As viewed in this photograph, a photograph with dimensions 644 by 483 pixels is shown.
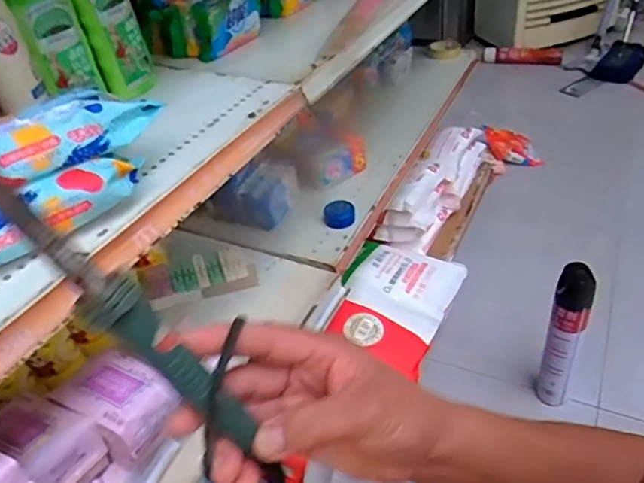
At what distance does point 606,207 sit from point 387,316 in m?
1.03

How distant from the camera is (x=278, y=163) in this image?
976 mm

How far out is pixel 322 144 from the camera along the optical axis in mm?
1000

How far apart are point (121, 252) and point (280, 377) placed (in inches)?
9.23

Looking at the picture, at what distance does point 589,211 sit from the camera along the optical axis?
1699 millimetres

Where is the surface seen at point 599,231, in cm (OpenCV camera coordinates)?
(87.3, -3.2, 167.0)

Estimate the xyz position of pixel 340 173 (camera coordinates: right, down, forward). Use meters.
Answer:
(0.035, -0.125, 1.011)

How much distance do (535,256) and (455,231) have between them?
1.193 ft

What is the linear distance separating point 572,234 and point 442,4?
0.98 meters

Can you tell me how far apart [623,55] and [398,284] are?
192.9 centimetres

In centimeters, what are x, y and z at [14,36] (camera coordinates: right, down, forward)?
(-27.4, -18.4, 51.4)

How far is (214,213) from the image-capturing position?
0.94 meters

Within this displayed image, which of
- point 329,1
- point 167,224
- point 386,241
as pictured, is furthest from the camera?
point 386,241

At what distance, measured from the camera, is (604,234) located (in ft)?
5.47

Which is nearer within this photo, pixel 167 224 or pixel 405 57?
pixel 167 224

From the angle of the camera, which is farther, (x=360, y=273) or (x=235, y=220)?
(x=360, y=273)

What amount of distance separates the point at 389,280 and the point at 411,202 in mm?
216

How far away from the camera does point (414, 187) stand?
50.95 inches

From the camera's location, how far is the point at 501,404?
1.16 metres

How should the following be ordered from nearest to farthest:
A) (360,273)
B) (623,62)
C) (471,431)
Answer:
1. (471,431)
2. (360,273)
3. (623,62)

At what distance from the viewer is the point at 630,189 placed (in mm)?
1744

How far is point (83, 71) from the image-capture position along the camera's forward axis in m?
0.61
